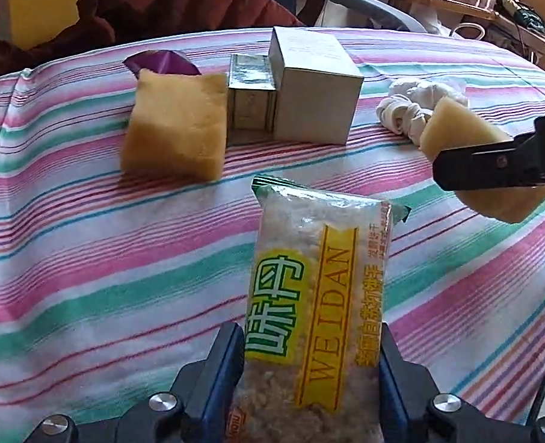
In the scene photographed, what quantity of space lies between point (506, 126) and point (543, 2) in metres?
2.060

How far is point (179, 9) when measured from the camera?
481 mm

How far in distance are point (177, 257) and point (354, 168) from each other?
0.397 ft

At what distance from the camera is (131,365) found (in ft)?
0.389

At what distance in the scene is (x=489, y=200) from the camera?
0.147 metres

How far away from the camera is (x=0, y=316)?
127mm

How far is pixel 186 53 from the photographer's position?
330mm

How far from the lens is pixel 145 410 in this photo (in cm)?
7.3

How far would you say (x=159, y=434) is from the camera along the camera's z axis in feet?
0.221

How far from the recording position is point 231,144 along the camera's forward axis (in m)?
0.223

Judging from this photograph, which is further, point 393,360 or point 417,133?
point 417,133

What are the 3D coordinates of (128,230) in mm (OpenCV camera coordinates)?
(-68, 4, 164)

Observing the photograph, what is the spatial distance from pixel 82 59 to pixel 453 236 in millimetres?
366

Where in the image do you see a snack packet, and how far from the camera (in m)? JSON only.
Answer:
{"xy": [317, 331], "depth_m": 0.098}

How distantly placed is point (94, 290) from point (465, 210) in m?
0.207

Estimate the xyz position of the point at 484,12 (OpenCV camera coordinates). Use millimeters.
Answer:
(693, -717, 944)

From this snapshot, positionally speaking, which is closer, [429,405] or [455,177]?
[429,405]

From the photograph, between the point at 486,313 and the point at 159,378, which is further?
the point at 486,313
